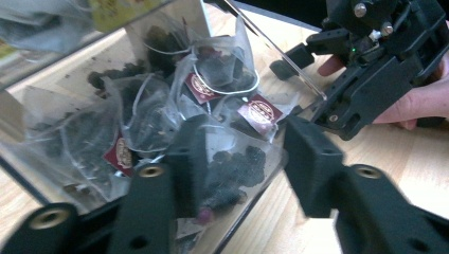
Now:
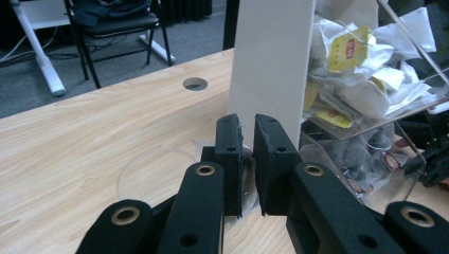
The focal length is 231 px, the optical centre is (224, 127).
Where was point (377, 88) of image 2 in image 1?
out of view
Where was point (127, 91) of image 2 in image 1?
out of view
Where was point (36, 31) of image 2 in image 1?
out of view
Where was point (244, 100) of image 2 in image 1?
out of view
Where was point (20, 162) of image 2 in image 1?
out of view
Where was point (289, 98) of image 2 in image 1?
out of view
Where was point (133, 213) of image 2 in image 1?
on the gripper
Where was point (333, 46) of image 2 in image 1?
out of view
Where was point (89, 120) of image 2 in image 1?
out of view
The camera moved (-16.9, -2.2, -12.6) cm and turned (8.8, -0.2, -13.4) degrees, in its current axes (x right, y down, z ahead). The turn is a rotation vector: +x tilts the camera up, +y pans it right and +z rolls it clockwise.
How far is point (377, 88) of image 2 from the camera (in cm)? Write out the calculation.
Match in image 1: out of view, so can't triangulate
Estimated depth ~ 16.7 cm
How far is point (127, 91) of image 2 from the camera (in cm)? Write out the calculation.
Match in image 1: out of view, so can't triangulate
Estimated depth ~ 42.9 cm
